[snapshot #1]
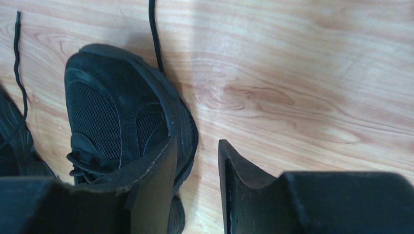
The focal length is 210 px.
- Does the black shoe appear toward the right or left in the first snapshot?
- Left.
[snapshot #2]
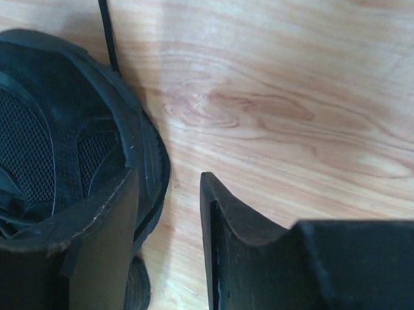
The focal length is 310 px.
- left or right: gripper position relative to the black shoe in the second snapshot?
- Right.
